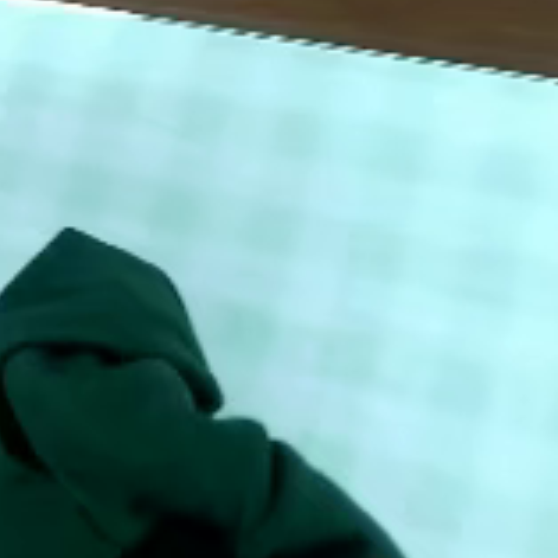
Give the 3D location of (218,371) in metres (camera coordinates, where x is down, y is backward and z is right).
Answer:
(0.069, -0.601, -0.045)

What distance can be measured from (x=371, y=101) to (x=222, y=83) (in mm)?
123

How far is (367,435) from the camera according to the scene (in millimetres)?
569

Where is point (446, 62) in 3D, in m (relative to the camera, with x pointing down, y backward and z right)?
(-0.168, -0.653, 0.129)

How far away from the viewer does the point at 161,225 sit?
2.115 ft

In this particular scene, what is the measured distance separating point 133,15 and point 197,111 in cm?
11.0

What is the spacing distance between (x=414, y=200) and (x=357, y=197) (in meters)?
0.043

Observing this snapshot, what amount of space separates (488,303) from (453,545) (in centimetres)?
17.1

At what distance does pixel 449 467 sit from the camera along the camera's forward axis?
554 mm

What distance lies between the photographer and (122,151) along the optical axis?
67.0 centimetres

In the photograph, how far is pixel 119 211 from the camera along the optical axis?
0.654 meters

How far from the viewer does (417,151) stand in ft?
2.084

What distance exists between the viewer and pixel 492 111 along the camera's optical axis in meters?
0.636

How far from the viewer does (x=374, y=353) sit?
58.8 cm

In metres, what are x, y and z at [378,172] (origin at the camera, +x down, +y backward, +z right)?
(-0.081, -0.634, 0.076)

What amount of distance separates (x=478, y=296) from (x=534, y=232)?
6.3 cm

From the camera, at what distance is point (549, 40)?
629 millimetres
